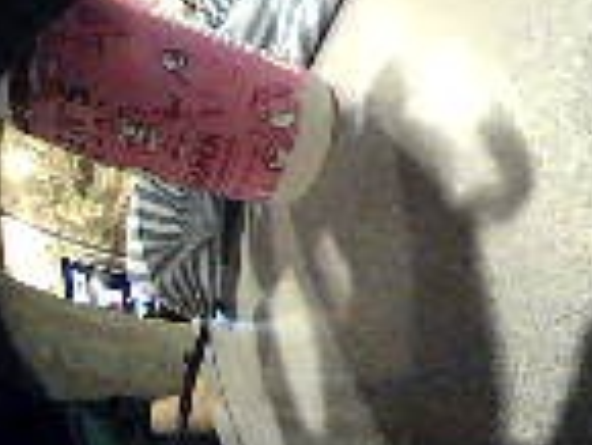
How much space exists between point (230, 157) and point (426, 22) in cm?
6.7

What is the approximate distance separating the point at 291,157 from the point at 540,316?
8.1 cm

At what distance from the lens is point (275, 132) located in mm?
94

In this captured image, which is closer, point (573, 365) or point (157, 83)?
point (573, 365)

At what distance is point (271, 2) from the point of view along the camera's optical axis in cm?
16.7

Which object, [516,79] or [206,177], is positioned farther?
[206,177]

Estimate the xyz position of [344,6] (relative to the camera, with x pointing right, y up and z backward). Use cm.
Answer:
(1.5, 9.3, -11.4)

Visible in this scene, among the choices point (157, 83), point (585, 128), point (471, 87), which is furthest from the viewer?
point (157, 83)

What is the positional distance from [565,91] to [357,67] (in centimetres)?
7.4

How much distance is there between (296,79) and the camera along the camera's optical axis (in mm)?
96

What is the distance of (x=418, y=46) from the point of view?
6.3cm

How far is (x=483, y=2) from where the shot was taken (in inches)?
1.69

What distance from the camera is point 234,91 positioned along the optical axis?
0.086m

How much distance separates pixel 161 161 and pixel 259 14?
13.1 centimetres

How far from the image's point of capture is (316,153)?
0.102 meters

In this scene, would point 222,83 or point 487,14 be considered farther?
point 222,83

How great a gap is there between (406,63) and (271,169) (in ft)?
0.174

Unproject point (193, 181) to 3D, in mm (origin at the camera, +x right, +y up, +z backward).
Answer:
(-32, 11, -100)

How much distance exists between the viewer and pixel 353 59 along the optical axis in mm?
96

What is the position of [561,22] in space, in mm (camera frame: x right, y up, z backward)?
(39, 29, -28)

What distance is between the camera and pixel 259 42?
0.572 ft

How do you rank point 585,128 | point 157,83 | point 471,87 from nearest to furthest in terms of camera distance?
point 585,128 → point 471,87 → point 157,83

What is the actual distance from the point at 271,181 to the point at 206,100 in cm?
3.3
